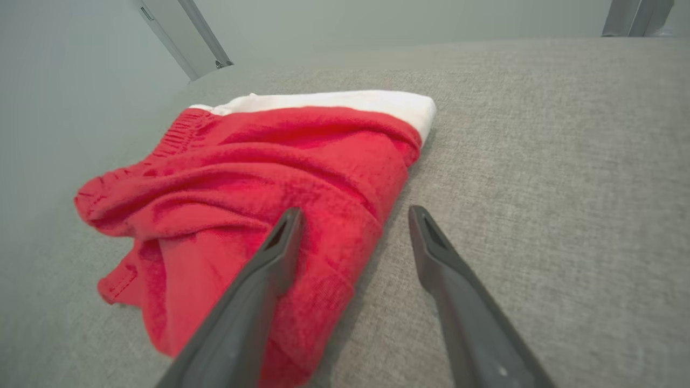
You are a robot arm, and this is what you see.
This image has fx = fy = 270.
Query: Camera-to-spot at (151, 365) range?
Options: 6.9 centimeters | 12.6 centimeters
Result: 12.6 centimeters
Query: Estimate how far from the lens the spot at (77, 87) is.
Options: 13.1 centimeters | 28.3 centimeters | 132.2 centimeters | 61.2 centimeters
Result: 61.2 centimeters
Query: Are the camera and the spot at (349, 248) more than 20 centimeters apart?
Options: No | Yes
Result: No
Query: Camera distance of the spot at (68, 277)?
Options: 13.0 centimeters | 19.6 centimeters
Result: 19.6 centimeters
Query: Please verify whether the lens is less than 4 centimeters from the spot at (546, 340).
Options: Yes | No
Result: No
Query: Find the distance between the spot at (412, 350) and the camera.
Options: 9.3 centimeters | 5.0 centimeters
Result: 9.3 centimeters
